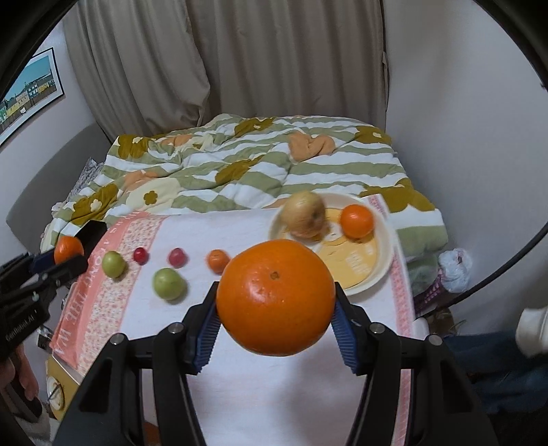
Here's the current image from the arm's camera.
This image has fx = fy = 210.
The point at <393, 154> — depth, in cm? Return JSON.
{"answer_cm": 76.1}
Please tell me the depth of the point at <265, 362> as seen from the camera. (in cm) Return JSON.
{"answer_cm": 23.7}
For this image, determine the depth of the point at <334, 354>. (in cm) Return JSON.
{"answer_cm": 23.2}
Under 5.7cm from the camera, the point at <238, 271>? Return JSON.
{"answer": false}
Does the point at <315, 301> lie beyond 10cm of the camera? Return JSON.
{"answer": false}
